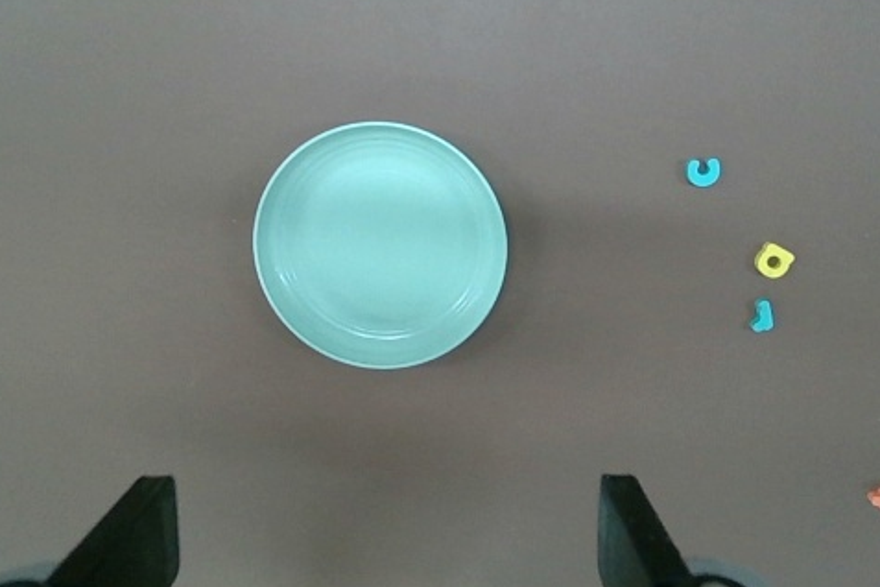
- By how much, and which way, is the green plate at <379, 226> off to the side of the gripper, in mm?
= left 35
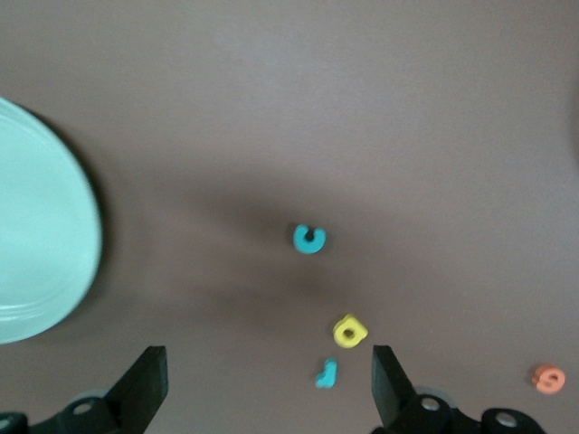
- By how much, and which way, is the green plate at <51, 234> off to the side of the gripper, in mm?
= left 185
